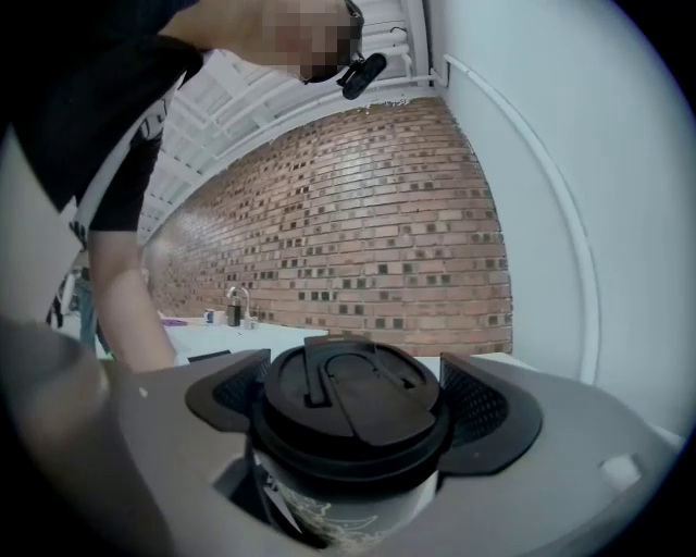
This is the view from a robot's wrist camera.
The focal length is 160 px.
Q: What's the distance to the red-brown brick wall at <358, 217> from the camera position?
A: 31.7 inches
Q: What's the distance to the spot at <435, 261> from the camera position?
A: 26.2 inches
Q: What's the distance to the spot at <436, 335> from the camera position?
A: 24.4 inches
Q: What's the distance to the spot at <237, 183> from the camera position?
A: 49.7 inches
